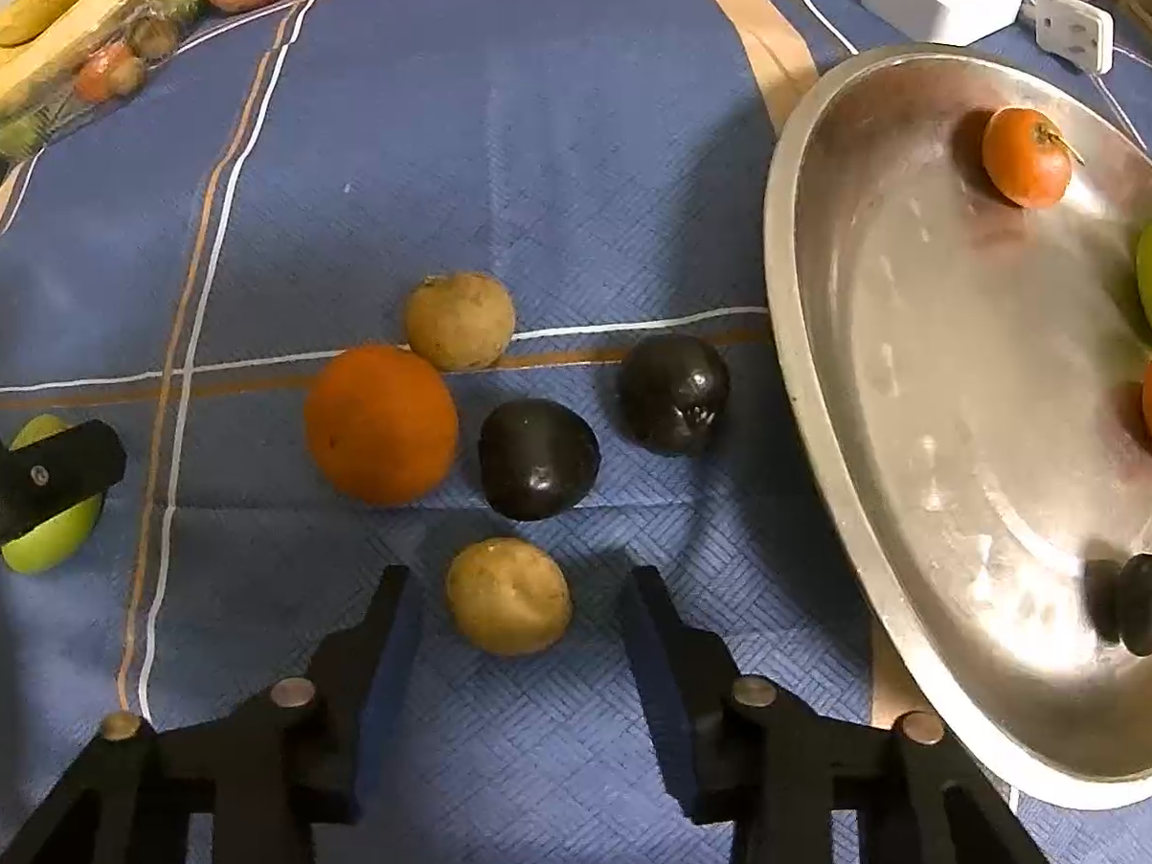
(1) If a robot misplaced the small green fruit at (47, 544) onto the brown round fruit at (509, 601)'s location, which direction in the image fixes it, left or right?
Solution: left
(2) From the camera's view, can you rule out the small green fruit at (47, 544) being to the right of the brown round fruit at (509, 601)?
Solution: yes
